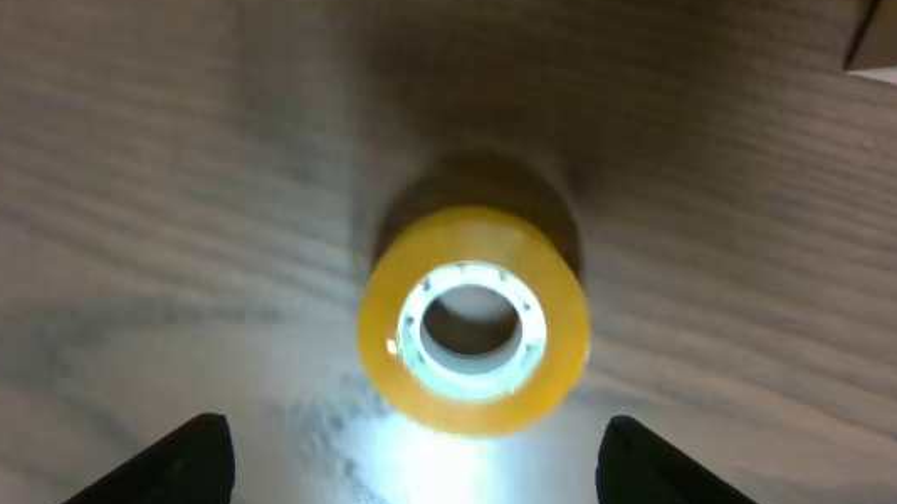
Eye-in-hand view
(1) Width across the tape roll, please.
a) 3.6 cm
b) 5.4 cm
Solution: b)
